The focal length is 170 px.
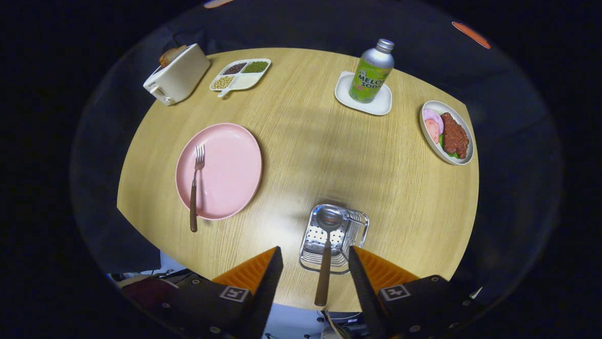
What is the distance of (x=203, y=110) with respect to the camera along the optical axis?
357 mm

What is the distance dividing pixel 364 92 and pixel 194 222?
0.43m

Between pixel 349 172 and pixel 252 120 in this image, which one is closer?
pixel 349 172

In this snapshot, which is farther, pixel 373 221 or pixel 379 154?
pixel 379 154

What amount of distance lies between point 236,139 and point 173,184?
201 millimetres

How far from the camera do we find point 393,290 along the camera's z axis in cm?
5.4

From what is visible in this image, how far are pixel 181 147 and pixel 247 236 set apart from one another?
0.29m

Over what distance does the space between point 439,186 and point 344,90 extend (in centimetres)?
33.5

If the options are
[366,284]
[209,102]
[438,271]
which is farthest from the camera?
[209,102]

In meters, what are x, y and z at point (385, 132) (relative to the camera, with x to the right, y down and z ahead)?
(0.178, -0.094, 0.320)

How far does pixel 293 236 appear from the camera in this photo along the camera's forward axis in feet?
0.91

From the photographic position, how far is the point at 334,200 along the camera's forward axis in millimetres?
291

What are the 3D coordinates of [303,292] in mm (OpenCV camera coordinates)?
(-3, 277, 246)

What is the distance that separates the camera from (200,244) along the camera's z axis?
27.8 cm

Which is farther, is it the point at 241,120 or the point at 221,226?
the point at 241,120

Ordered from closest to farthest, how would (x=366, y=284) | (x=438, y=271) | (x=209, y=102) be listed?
(x=366, y=284)
(x=438, y=271)
(x=209, y=102)

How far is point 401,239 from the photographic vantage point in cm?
26.0

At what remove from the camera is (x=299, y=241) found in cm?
27.5

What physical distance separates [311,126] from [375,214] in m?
0.23

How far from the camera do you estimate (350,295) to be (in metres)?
0.24

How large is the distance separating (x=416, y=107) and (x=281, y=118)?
0.34 metres

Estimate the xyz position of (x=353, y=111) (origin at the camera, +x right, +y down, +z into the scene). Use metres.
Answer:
(0.112, -0.146, 0.336)

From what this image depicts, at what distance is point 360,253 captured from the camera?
11.6cm
